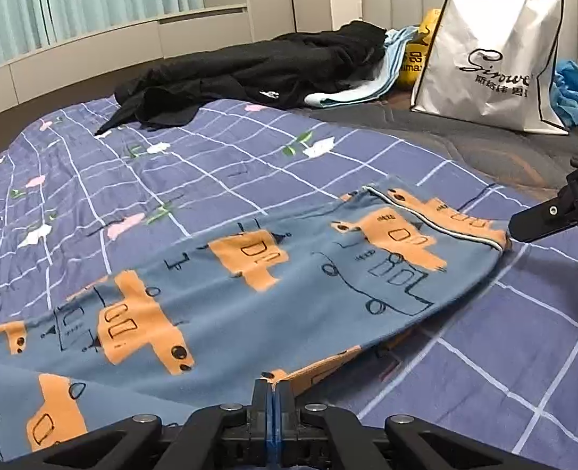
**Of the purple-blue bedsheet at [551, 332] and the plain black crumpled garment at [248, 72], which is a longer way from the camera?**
the plain black crumpled garment

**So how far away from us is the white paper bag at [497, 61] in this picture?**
624 mm

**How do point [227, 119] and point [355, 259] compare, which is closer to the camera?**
point [355, 259]

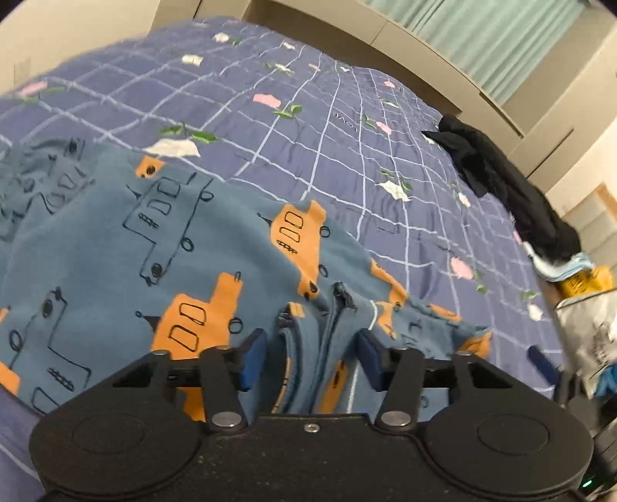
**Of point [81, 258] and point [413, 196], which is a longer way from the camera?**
point [413, 196]

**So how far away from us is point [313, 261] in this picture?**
218 mm

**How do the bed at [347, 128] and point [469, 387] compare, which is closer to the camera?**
point [469, 387]

